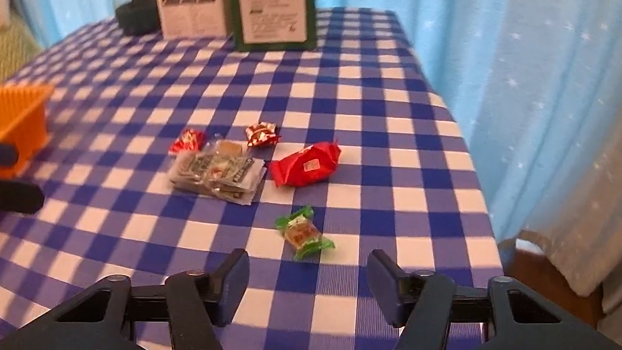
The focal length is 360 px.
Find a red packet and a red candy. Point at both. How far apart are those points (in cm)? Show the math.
Red packet: at (312, 164), depth ≈ 30.5 cm
Red candy: at (192, 138), depth ≈ 34.5 cm
Offset in the image plane ≈ 12.2 cm
Depth offset = 34.5 − 30.5 = 4.0 cm
Distance = √(offset in the image plane² + depth offset²) = √(12.2² + 4.0²) = 12.8 cm
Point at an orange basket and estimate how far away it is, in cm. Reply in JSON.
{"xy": [8, 114], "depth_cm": 38.6}
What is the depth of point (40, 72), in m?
0.554
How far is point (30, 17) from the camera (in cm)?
113.3
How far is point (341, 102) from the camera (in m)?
0.410
